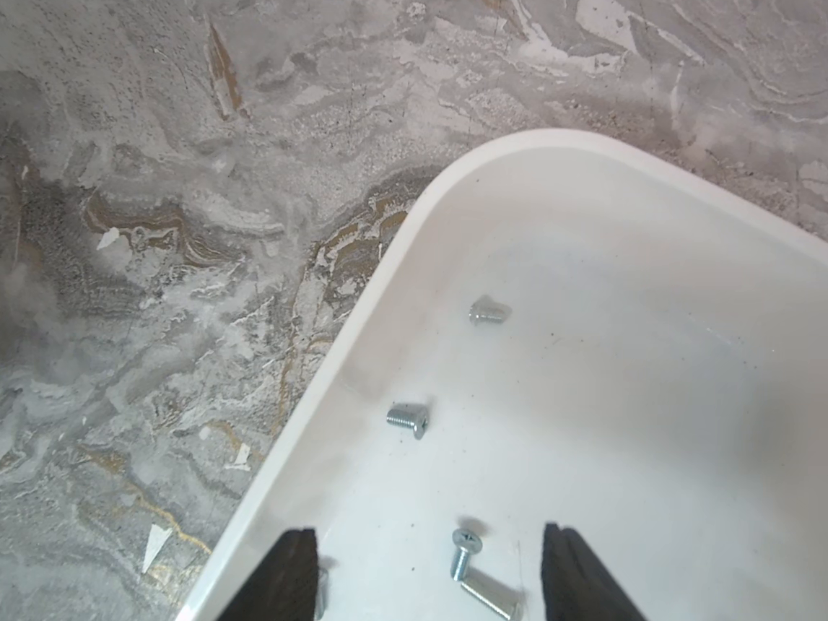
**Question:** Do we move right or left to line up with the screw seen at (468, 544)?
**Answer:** Should be right.

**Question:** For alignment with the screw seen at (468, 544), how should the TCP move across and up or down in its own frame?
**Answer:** Shift 0.5 in right and 3.3 in down.

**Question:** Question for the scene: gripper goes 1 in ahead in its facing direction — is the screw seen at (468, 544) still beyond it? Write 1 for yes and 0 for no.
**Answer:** 1

